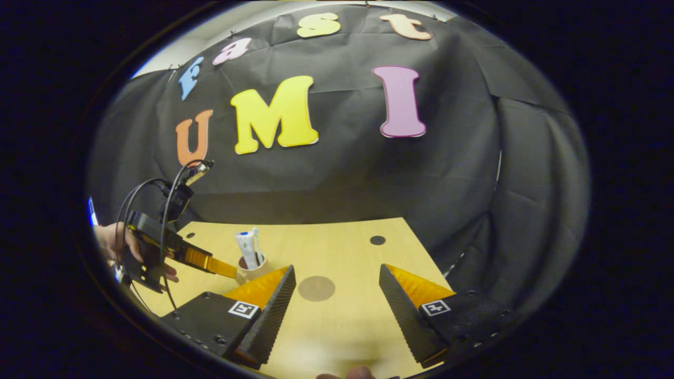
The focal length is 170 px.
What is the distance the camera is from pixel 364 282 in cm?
37.4

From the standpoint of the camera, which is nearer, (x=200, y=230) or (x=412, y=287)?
(x=412, y=287)

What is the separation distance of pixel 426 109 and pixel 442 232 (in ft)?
2.143

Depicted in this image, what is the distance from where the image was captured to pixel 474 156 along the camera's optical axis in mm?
576

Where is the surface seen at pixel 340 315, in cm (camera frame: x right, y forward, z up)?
(0.6, 27.4, -29.5)

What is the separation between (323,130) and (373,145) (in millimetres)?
193

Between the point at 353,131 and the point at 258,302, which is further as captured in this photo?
the point at 353,131

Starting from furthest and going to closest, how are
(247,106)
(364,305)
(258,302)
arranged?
(247,106)
(364,305)
(258,302)

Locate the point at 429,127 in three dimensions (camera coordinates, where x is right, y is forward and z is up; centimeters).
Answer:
(36.5, 55.4, 30.3)

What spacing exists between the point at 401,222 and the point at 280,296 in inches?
25.89

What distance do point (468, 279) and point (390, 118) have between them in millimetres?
1117

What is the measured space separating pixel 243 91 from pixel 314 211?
68.4cm

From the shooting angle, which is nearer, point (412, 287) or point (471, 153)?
point (412, 287)

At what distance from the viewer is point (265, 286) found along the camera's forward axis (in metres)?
0.097

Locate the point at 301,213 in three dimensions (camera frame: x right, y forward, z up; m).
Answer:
(-0.154, 0.691, -0.091)

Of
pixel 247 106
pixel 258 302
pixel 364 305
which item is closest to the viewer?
pixel 258 302

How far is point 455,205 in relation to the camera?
0.663 metres

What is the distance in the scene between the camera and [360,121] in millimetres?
560

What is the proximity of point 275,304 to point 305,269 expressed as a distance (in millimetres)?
383

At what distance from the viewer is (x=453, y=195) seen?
0.647 m

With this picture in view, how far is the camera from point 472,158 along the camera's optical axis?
0.581 meters

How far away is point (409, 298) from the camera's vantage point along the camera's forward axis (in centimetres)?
7.8

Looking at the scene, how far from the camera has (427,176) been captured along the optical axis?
62.6cm
